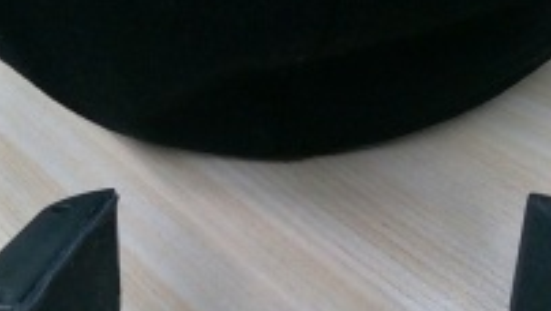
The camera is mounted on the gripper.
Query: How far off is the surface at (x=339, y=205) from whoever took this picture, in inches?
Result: 5.7 inches.
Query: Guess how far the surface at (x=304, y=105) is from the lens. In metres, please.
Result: 0.136 metres.
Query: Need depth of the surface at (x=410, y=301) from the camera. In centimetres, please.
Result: 12.7 centimetres.
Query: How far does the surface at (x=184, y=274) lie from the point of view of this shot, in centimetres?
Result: 13.6 centimetres.
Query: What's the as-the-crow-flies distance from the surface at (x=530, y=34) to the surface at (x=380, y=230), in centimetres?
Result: 5.5 centimetres.
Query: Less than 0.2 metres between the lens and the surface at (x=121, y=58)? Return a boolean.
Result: True
